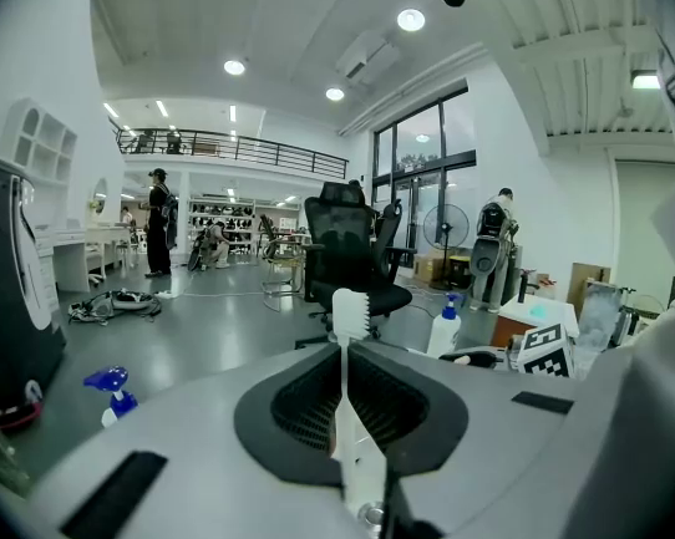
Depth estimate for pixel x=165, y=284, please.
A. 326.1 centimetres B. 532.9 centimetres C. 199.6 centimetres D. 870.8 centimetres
C. 199.6 centimetres
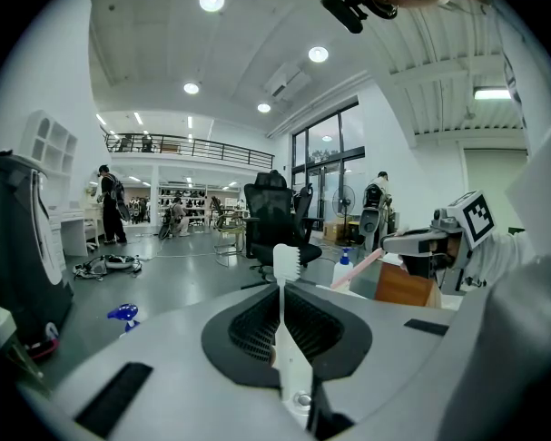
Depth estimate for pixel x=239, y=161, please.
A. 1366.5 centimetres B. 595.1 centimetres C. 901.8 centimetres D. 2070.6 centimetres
B. 595.1 centimetres
